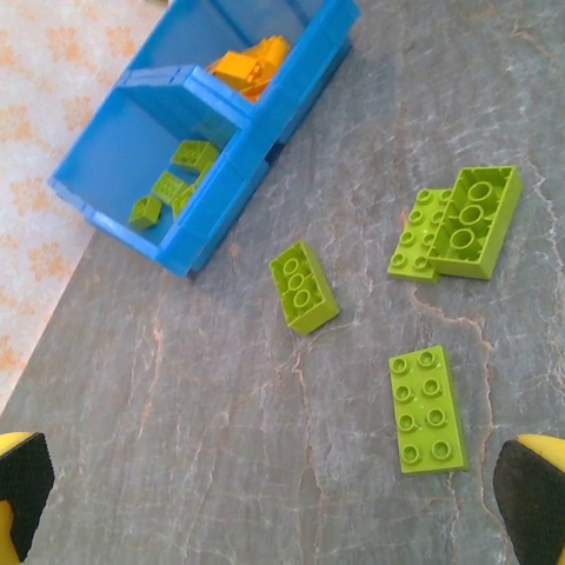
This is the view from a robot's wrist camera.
If the image were rotated by two quarter turns, would the lime green lego at (430, 432) sit on the left or right?
Answer:
left
To grab the lime green lego at (430, 432) from the side while staying clear of the lime green brick at (147, 211), approach from its left or right side, camera's view?
Answer:
right
Tapping the blue bin at (165, 100) on its right edge sends it which way, away from the centre or toward the centre of the image?
Answer:
away from the centre
